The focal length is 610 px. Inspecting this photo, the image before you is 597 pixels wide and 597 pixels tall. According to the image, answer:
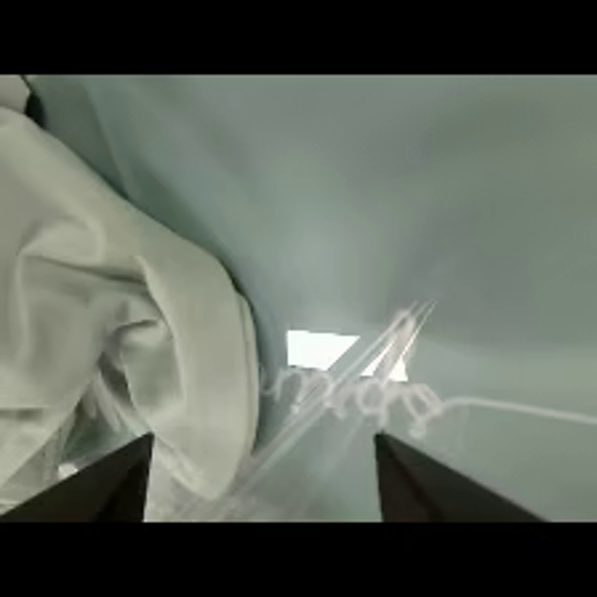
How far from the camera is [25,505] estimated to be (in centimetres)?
13.8

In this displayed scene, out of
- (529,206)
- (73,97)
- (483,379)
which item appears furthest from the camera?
(73,97)

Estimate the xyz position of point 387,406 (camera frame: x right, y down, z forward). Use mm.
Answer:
(41, 24, 194)

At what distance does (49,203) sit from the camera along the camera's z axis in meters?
0.23

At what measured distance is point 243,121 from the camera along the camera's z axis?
173 mm

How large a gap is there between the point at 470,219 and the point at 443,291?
22 millimetres

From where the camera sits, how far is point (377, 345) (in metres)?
0.18

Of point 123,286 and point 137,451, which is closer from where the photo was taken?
point 137,451

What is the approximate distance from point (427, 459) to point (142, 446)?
0.08 m

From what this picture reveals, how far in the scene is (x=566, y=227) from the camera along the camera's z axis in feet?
0.44

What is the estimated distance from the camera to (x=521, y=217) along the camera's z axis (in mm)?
138

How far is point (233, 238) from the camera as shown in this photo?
0.655ft

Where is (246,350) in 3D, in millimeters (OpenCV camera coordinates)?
(-5, 7, 222)

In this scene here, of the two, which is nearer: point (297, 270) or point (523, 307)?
point (523, 307)

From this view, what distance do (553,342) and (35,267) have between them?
0.18 metres

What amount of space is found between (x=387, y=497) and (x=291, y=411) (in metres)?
0.06

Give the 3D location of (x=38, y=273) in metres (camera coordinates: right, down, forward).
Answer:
(-0.084, -0.022, 0.233)

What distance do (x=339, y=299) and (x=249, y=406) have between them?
6.6 centimetres

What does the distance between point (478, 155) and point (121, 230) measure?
0.13m

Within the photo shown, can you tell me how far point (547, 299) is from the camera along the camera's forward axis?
14.3 cm

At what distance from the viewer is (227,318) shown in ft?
0.71

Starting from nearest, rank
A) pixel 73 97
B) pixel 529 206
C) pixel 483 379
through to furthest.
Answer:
pixel 529 206, pixel 483 379, pixel 73 97

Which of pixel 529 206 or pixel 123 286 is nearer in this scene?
pixel 529 206
